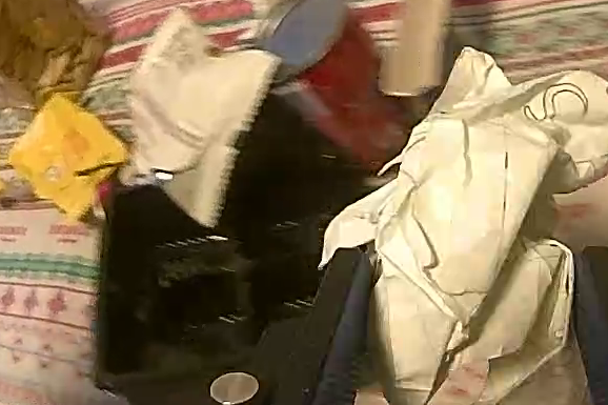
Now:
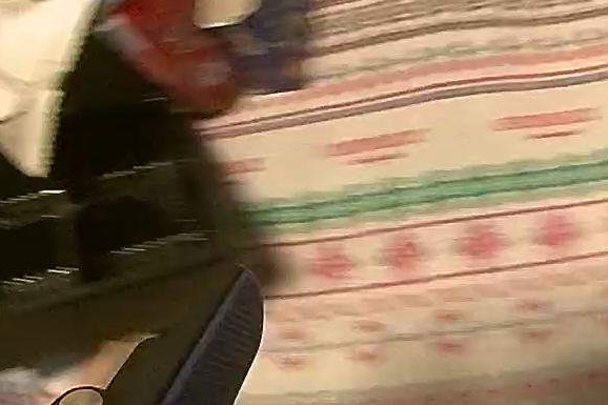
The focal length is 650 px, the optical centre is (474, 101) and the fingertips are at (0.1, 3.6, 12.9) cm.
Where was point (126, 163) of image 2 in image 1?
[297, 215]
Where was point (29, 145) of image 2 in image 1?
[201, 197]
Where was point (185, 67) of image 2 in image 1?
[362, 131]
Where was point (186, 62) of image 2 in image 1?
[363, 126]
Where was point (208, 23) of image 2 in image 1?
[389, 91]
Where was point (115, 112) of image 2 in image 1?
[289, 169]
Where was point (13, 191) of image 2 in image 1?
[180, 236]
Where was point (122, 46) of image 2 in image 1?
[303, 111]
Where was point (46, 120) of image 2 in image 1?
[220, 175]
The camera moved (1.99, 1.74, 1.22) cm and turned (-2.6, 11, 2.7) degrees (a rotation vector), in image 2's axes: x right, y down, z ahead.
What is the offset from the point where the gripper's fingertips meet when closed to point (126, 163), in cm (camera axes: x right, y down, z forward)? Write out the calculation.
Match in image 1: (297, 215)
Lens distortion: large, but it has little effect on this depth
Without the rotation = (297, 215) rotated by (2.6, -11, -2.7) degrees = (161, 204)
Parallax in y = 204 − 163 = 41 px
Pixels from centre = 204 − 101 = 103 px
Depth = (focal length × move down − pixels from centre × move ahead) ÷ parallax = (650 × 1.74 − 103 × 1.22) ÷ 41 = (1131 − 125.66) ÷ 41 = 1005.34 ÷ 41 = 24.5 cm
Right of the camera ≈ -14.7 cm
Down from the camera ≈ 2.6 cm
Offset = (right, down, depth) − fingertips = (-14.7, 2.6, 24.5) − (0.1, 3.6, 12.9) = (-14.8, -1.0, 11.6) cm
Between the fingers? no
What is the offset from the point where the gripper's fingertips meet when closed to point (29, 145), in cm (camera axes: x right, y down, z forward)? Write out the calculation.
Match in image 1: (201, 197)
Lens distortion: large, but it has little effect on this depth
Without the rotation = (201, 197) rotated by (2.6, -11, -2.7) degrees = (47, 193)
Parallax in y = 193 − 145 = 48 px
Pixels from centre = 193 − 101 = 92 px
Depth = (focal length × move down − pixels from centre × move ahead) ÷ parallax = (650 × 1.74 − 92 × 1.22) ÷ 48 = (1131 − 112.24) ÷ 48 = 1018.76 ÷ 48 = 21.2 cm
Right of the camera ≈ -17.5 cm
Down from the camera ≈ 1.7 cm
Offset = (right, down, depth) − fingertips = (-17.5, 1.7, 21.2) − (0.1, 3.6, 12.9) = (-17.6, -1.9, 8.3) cm
Between the fingers? no
